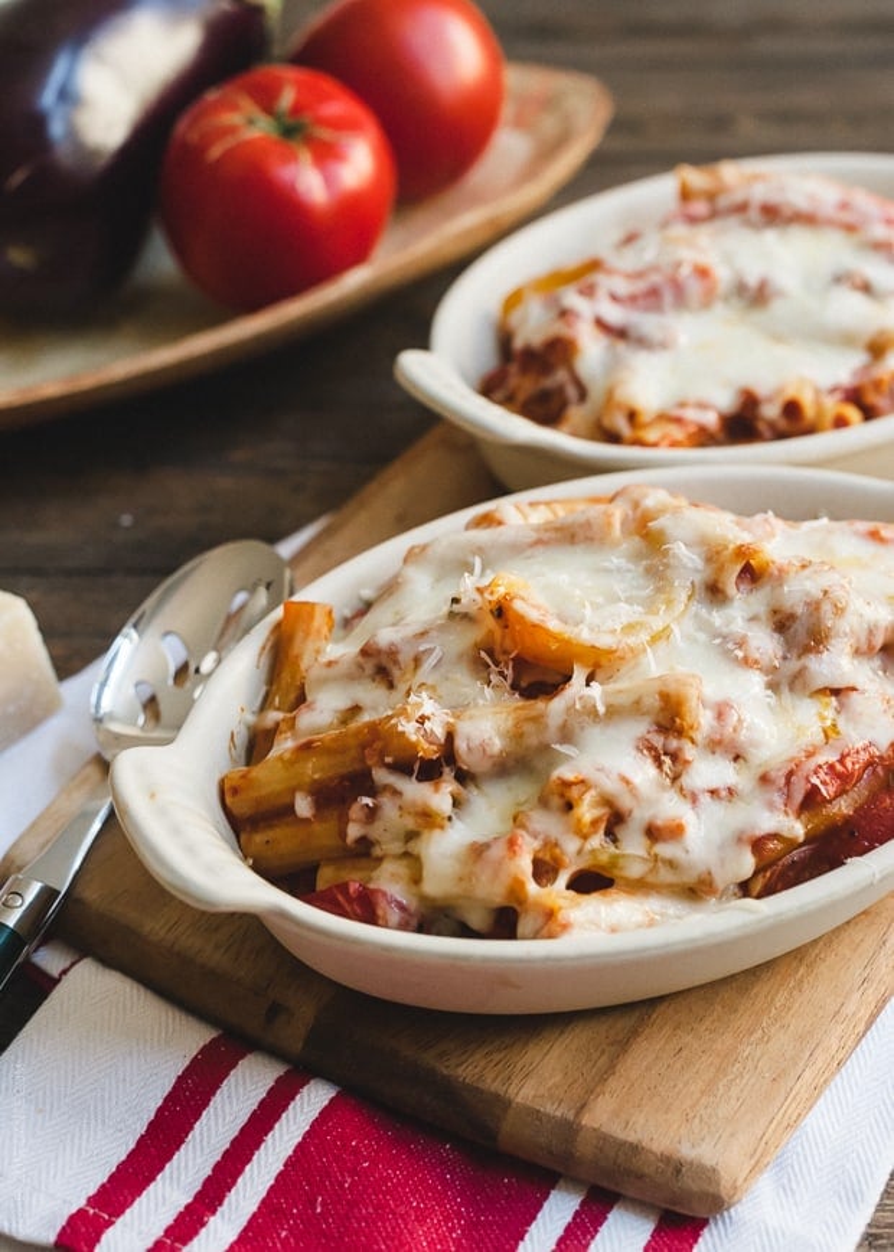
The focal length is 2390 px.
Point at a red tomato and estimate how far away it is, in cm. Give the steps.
Pixel: (276, 186)
Edges: (192, 279), (353, 97)
Span in pixels = √((353 - 192)² + (279 - 97)²) = 243 px
Actual span ≈ 7.8 cm
Depth = focal length · actual span / span in pixels = 2390 · 7.8 / 243 = 76.7 cm
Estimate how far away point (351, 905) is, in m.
0.543
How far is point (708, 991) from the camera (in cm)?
55.4
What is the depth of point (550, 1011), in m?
0.549
